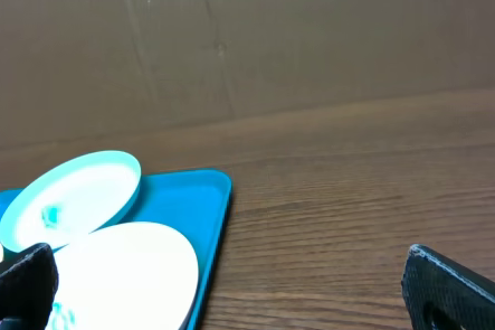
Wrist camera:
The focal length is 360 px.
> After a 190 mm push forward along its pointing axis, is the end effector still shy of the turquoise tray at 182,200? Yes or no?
Yes.
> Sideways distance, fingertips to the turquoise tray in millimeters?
left: 59
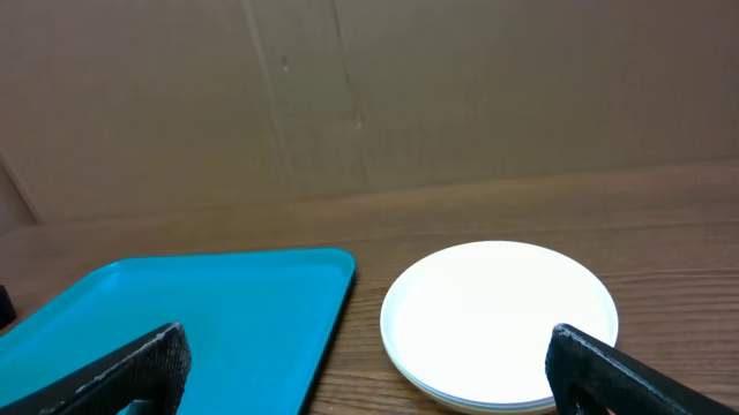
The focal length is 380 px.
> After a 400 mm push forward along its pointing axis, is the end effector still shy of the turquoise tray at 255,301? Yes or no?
No.
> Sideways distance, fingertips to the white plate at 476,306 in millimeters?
right: 100
